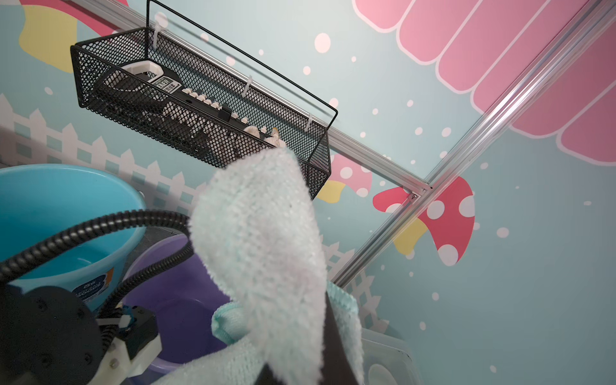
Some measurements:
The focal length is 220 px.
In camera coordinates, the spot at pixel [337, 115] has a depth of 51.1 centimetres.
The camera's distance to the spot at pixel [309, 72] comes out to 46.4 centimetres.
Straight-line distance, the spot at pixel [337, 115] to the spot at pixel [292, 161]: 46.4 centimetres.
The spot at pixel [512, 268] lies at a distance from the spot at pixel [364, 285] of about 38.8 centimetres.
